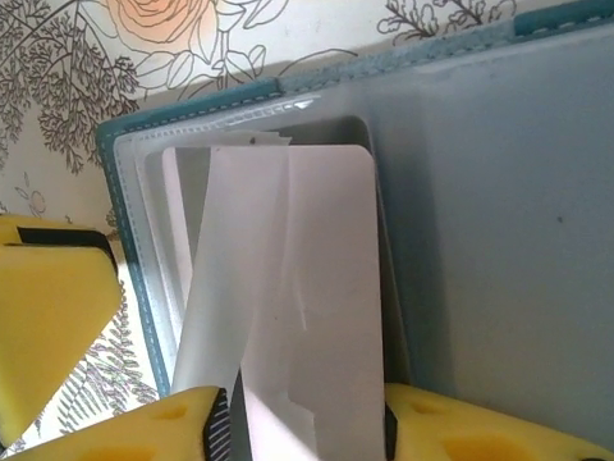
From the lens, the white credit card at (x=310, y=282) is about 8.3 cm away.
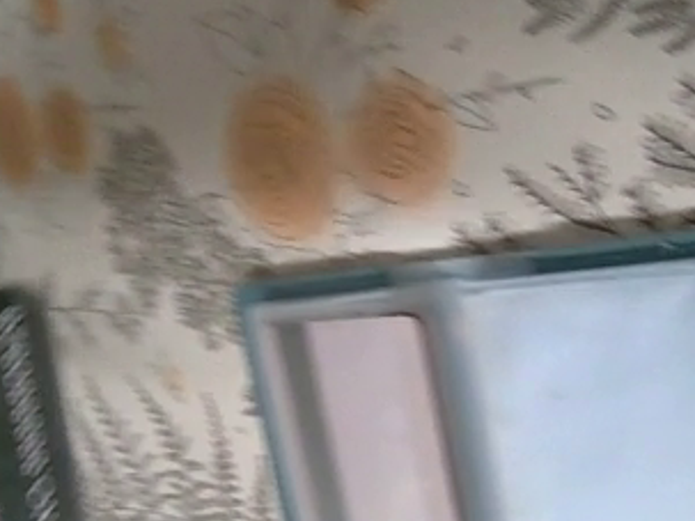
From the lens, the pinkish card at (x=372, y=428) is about 20.9 cm away.
